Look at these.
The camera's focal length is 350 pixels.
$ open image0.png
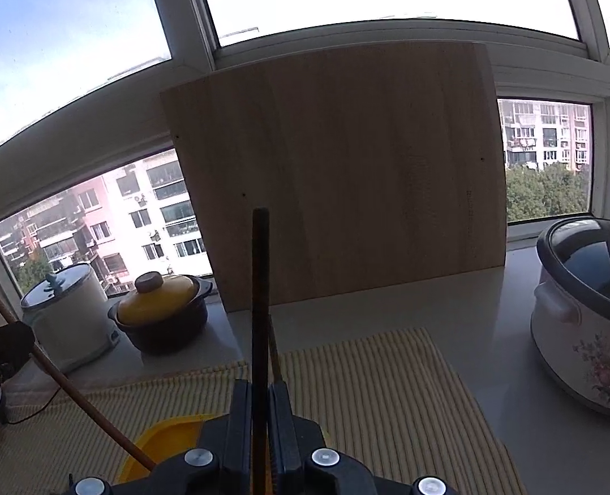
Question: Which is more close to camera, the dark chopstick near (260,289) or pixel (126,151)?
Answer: The dark chopstick near (260,289) is closest.

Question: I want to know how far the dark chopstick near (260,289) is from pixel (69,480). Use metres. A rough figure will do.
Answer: I get 0.43 m.

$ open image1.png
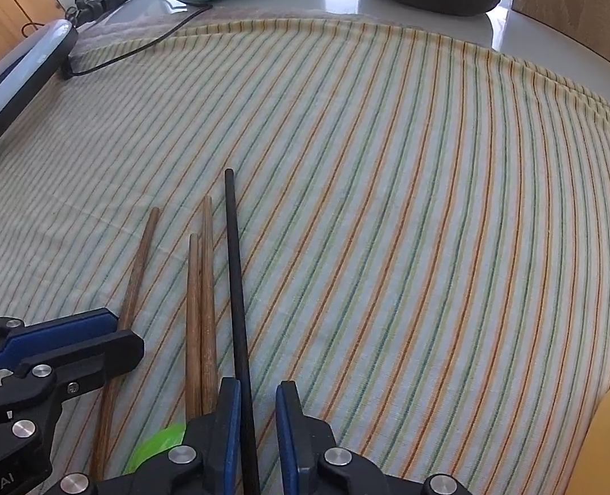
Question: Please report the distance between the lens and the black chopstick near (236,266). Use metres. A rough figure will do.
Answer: Estimated at 0.14 m.

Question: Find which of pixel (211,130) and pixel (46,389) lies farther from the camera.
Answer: Pixel (211,130) is the farther one.

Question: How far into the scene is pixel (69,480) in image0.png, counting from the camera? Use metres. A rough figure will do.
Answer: Roughly 0.29 m.

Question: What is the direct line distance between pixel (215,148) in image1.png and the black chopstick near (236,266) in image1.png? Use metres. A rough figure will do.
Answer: They're about 0.07 m apart.

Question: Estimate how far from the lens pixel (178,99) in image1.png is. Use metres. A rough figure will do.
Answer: Pixel (178,99) in image1.png sits about 0.20 m away.

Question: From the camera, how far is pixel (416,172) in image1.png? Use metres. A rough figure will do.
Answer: The depth is 0.16 m.

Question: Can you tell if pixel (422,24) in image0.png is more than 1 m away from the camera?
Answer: No.

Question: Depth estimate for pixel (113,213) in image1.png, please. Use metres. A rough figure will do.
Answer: Looks like 0.17 m.

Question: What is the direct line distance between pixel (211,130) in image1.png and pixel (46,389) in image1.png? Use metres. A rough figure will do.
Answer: Just about 0.16 m.

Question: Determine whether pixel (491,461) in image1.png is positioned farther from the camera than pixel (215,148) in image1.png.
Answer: No.

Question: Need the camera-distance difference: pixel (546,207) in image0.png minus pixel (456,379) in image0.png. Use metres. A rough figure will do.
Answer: Pixel (546,207) in image0.png is farther by 0.32 m.

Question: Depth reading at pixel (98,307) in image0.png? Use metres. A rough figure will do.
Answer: The depth is 0.55 m.

